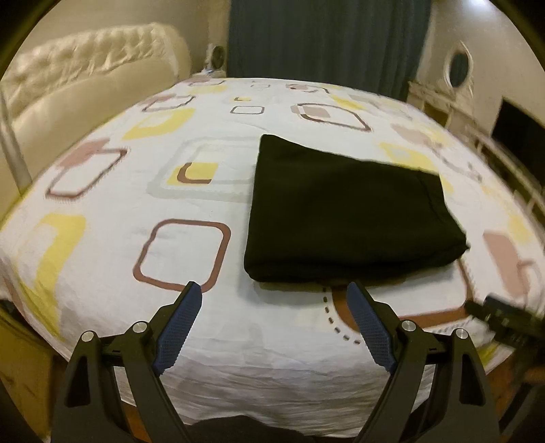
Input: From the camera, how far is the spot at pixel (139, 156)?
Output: About 0.403m.
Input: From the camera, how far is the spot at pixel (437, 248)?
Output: About 0.189m.
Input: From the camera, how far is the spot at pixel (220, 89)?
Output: About 0.962m.
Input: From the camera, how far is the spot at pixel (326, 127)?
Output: About 0.538m.
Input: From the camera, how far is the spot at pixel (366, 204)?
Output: About 0.229m.
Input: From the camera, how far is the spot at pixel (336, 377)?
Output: About 0.142m.
